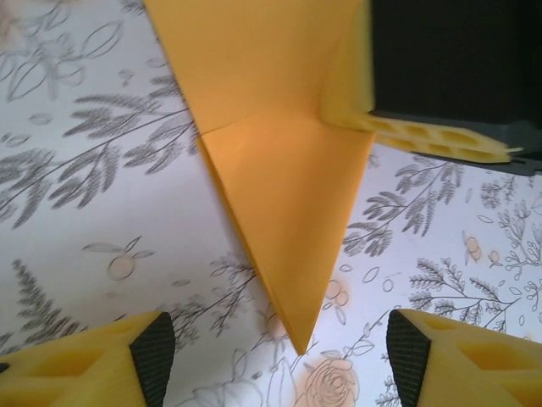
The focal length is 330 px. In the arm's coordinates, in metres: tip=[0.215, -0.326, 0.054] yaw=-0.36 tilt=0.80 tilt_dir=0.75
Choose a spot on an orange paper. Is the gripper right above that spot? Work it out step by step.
Orange paper: pixel (251, 59)
Spot straight below the gripper: (237, 314)
Offset right in the image: about -0.002 m
Offset up in the image: about 0.102 m
Image right, in the arm's axes = (cos(yaw), sin(yaw)) = (cos(-0.36), sin(-0.36)) = (0.936, -0.352)
Image up, in the arm's axes = (-sin(yaw), cos(yaw)) = (0.352, 0.936)
Move = offset right * image right + offset up * image up = -0.002 * (0.936, -0.352) + 0.102 * (0.352, 0.936) = (0.034, 0.096) m
Goal = tip + move = (0.215, -0.326) + (0.034, 0.096) = (0.249, -0.230) m
Length of the move = sqrt(0.034^2 + 0.096^2) = 0.102 m
Lined up (within 0.02 m)? 0.102 >= 0.02, so no
